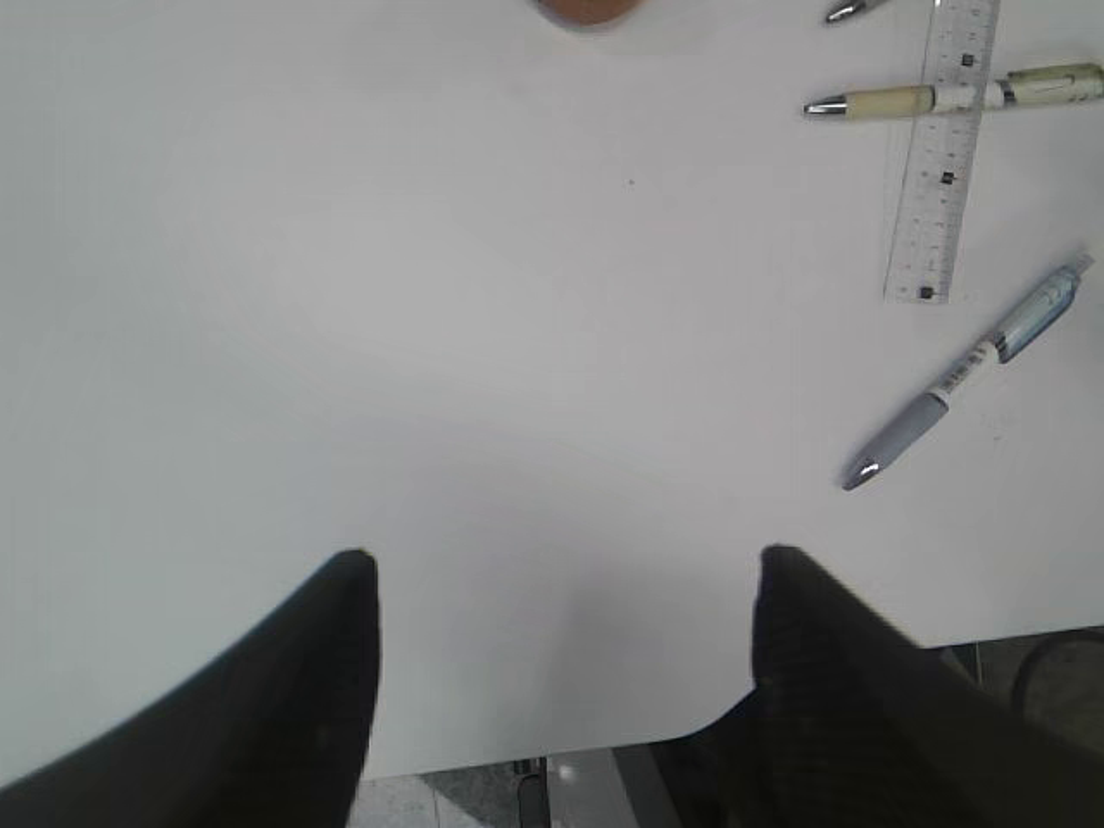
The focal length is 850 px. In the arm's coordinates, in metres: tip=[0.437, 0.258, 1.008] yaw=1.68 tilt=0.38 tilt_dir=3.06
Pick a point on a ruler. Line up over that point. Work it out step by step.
Ruler: at (944, 180)
Where the gripper would land: (519, 466)
Gap right in the picture: about 0.185 m
Gap up in the picture: about 0.126 m
Picture right, in the arm's axes = (cos(yaw), sin(yaw)) = (cos(1.68), sin(1.68)) = (-0.109, 0.994)
Picture up, in the arm's axes = (-sin(yaw), cos(yaw)) = (-0.994, -0.109)
Move = gap right * picture right + gap up * picture up = 0.185 * (-0.109, 0.994) + 0.126 * (-0.994, -0.109) = (-0.145, 0.170) m
Target = tip + move = (0.437, 0.258) + (-0.145, 0.170) = (0.292, 0.428) m
Distance to move = sqrt((-0.145)^2 + 0.170^2) = 0.223 m
Already lined up (within 0.02 m)? 0.223 >= 0.02, so no
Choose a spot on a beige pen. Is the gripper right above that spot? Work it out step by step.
Beige pen: at (1078, 81)
Where the gripper would land: (519, 466)
Gap right in the picture: about 0.242 m
Gap up in the picture: about 0.169 m
Picture right, in the arm's axes = (cos(yaw), sin(yaw)) = (cos(1.68), sin(1.68)) = (-0.109, 0.994)
Picture up, in the arm's axes = (-sin(yaw), cos(yaw)) = (-0.994, -0.109)
Move = gap right * picture right + gap up * picture up = 0.242 * (-0.109, 0.994) + 0.169 * (-0.994, -0.109) = (-0.194, 0.222) m
Target = tip + move = (0.437, 0.258) + (-0.194, 0.222) = (0.243, 0.480) m
Distance to move = sqrt((-0.194)^2 + 0.222^2) = 0.295 m
Lined up (within 0.02 m)? 0.295 >= 0.02, so no
